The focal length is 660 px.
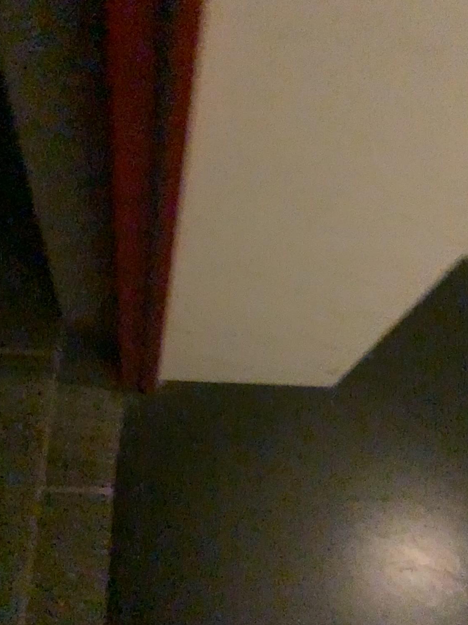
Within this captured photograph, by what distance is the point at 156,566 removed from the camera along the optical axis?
3.37 feet

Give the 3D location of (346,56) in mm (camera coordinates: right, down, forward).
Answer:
(76, -173, 437)

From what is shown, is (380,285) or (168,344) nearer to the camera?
(380,285)

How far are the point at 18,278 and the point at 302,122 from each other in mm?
805

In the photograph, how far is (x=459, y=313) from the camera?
1.28m

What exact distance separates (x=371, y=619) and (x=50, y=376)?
25.3 inches

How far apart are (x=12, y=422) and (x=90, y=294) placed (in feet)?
1.13

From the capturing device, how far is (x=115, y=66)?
1.59ft

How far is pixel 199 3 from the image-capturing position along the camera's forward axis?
397mm

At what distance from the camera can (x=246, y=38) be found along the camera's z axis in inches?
16.5

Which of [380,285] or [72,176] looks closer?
[72,176]

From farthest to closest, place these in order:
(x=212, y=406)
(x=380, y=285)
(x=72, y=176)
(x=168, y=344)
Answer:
(x=212, y=406) → (x=168, y=344) → (x=380, y=285) → (x=72, y=176)

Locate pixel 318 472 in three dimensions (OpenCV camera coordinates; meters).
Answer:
(0.14, 0.27, 1.12)

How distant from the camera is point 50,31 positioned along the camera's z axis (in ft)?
1.77

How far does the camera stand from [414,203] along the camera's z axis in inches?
23.7

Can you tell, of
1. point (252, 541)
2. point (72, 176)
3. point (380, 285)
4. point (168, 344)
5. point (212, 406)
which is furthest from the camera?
point (212, 406)

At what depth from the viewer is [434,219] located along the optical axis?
626mm

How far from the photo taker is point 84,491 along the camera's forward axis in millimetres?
1055

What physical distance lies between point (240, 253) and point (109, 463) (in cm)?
53

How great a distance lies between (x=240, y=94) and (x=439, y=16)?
15 centimetres

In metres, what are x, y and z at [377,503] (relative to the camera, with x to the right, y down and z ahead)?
(0.24, 0.32, 1.11)

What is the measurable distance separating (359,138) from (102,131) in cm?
24

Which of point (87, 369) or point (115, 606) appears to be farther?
point (87, 369)
